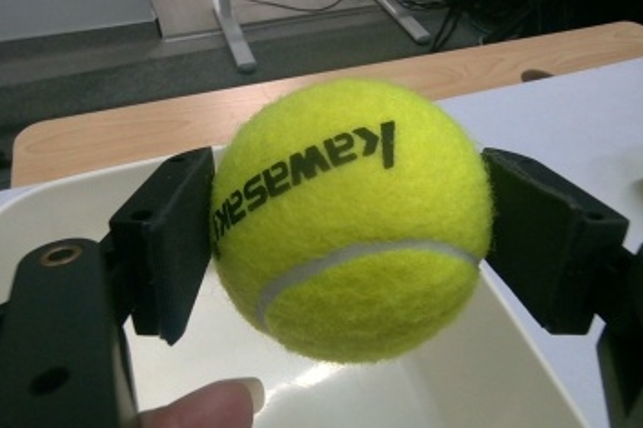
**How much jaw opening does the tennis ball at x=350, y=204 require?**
6.6cm

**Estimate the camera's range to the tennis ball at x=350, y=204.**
7.8cm

